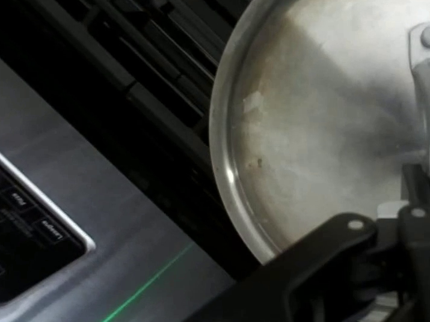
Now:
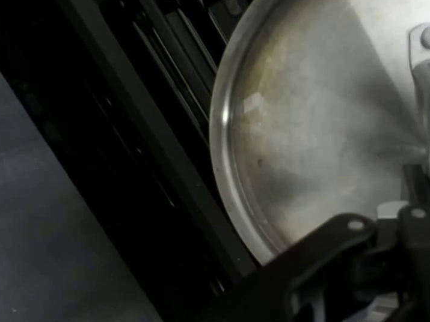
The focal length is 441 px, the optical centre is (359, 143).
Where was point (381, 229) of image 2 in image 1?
on the gripper
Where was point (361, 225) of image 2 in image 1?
on the gripper
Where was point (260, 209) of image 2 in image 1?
moved
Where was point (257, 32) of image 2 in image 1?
moved
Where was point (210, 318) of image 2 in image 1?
on the gripper
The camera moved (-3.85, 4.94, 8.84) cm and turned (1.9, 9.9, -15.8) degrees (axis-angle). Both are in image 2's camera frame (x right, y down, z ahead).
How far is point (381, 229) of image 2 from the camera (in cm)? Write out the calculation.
In image 1: it moves with the camera, so can't triangulate
Estimated depth ≈ 12.8 cm
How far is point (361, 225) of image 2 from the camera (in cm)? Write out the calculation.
In image 1: it moves with the camera, so can't triangulate
Estimated depth ≈ 11.9 cm
